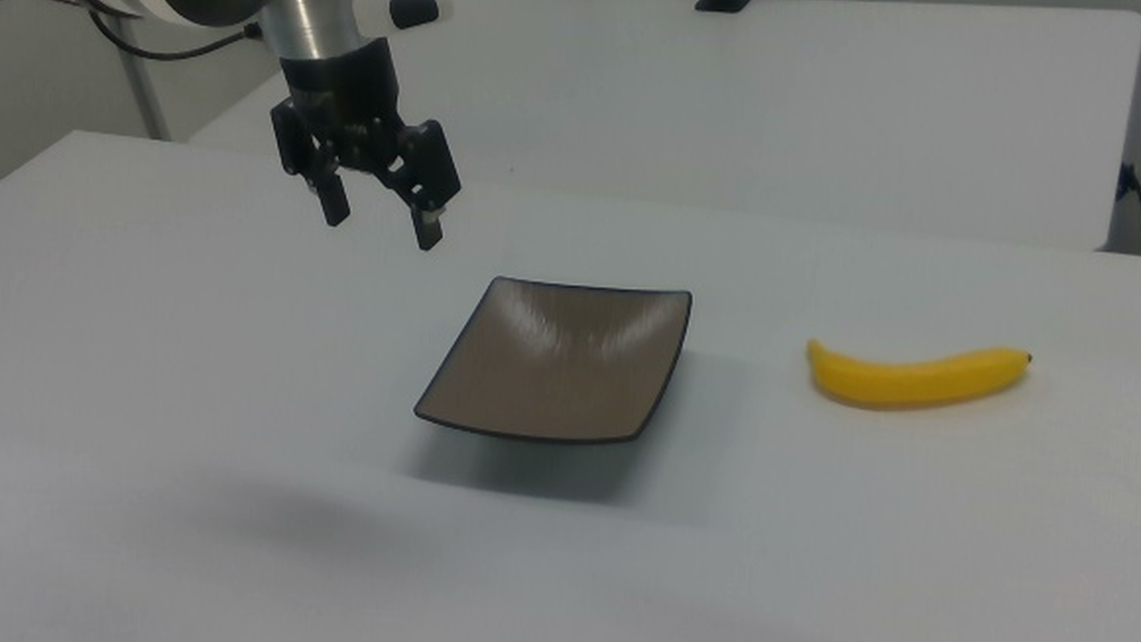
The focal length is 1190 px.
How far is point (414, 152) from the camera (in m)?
0.830
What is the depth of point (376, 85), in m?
0.822
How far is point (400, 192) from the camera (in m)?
0.864
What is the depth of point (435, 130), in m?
0.837
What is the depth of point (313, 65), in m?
0.807
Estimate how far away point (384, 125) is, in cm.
83.7
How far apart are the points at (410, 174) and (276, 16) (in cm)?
15.2
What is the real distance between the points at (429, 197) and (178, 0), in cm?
23.8
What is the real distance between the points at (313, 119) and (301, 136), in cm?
8.6
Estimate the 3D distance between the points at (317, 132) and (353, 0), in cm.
13.3
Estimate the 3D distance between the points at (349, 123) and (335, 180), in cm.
11.2
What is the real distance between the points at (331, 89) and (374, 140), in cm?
5.5
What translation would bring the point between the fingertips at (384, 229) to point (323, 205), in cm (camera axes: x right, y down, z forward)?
-4.8, -1.8, 0.4
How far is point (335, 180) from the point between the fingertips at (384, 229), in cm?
5.5
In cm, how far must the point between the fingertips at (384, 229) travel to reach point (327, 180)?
5.8
